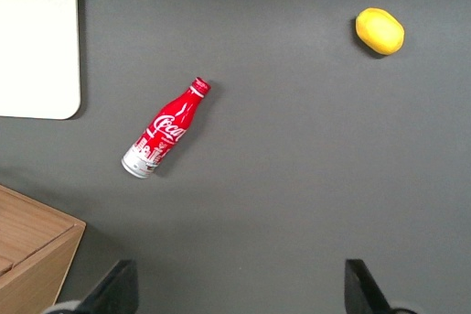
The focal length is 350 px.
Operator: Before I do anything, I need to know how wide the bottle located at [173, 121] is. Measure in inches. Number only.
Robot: 1.9
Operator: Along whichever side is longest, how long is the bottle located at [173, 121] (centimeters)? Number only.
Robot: 19.1
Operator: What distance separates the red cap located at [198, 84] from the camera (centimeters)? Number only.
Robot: 56.2
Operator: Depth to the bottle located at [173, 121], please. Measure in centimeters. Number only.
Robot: 54.7
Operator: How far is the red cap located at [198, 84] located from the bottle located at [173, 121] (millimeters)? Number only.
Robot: 72
